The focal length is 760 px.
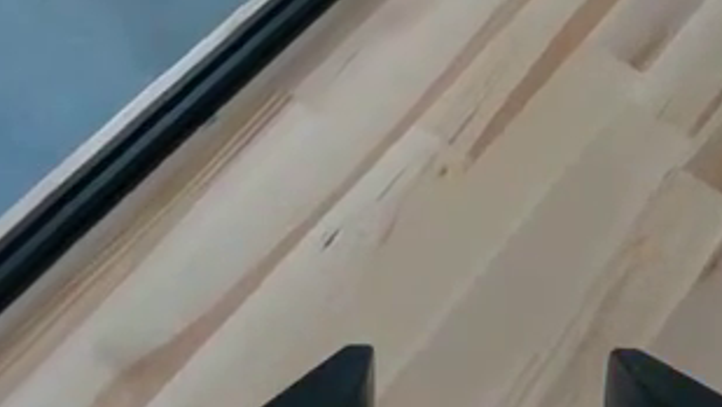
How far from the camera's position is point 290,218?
0.42 meters

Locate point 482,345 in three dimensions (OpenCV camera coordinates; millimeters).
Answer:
(62, 72, 377)

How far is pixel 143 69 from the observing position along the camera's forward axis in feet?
5.35

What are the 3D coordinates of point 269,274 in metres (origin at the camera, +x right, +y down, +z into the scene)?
(-0.047, 0.038, 0.406)

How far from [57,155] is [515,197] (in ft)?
4.30

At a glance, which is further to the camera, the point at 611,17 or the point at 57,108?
the point at 57,108

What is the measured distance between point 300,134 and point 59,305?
0.520 feet

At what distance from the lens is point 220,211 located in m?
0.43

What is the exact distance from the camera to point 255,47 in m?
0.46

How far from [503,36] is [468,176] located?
0.343ft

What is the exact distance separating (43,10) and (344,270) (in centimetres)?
155.5

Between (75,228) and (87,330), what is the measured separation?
0.06 meters

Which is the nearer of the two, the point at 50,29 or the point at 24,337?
the point at 24,337

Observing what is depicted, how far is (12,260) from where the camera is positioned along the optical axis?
0.41 meters

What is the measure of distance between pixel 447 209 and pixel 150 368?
175mm

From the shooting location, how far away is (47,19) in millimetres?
1717

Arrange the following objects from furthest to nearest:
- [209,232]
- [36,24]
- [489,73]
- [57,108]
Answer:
[36,24]
[57,108]
[489,73]
[209,232]

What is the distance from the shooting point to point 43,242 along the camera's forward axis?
1.356ft

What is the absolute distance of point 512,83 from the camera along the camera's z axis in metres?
0.46

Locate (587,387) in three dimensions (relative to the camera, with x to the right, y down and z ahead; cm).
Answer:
(11.3, 9.1, 36.2)

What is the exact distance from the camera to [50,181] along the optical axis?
437 mm

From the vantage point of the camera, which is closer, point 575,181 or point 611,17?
point 575,181

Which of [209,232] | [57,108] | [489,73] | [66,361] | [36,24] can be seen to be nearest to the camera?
[66,361]
